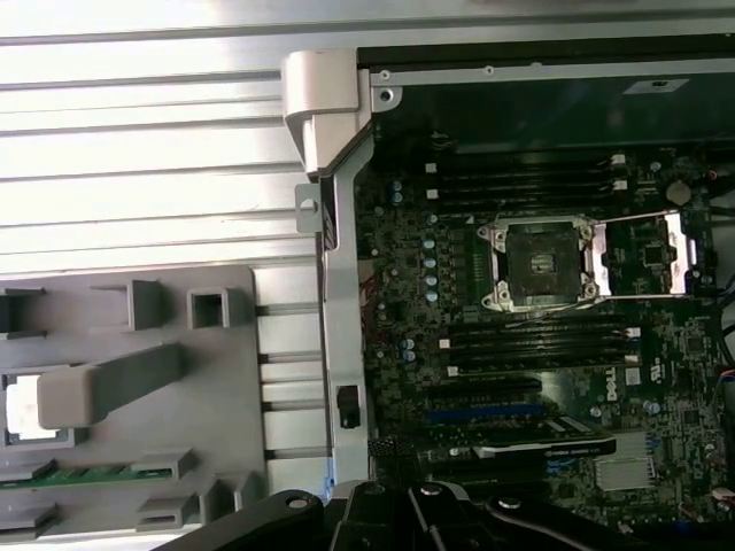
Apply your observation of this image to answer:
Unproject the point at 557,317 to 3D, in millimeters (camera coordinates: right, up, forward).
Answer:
(153, -30, 361)

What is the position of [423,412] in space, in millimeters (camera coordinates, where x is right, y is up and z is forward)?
(46, -104, 358)

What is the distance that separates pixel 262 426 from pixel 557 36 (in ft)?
1.37

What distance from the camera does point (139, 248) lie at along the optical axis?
37.8cm

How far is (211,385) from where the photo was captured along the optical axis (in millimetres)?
372

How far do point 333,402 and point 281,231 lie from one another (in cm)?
20.5

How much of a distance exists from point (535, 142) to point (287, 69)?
0.21 meters

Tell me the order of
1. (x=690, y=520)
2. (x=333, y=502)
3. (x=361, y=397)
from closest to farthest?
1. (x=333, y=502)
2. (x=361, y=397)
3. (x=690, y=520)

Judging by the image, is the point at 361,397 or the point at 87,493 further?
the point at 87,493

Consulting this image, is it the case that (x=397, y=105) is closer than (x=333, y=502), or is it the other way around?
(x=333, y=502)

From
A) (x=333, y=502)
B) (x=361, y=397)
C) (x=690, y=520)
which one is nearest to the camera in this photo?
(x=333, y=502)

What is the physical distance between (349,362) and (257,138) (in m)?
0.25

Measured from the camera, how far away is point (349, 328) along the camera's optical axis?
8.25 inches

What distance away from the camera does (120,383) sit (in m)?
0.27

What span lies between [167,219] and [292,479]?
240 millimetres

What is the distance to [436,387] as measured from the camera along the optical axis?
0.36m

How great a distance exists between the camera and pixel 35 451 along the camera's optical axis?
36.5cm

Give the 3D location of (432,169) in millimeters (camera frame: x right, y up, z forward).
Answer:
(51, 84, 347)

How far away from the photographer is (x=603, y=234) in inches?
13.86

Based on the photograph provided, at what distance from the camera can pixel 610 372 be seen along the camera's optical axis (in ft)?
1.19

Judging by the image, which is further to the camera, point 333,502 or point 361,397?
point 361,397

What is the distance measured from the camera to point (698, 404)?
364 millimetres

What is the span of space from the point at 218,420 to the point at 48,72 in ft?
1.07
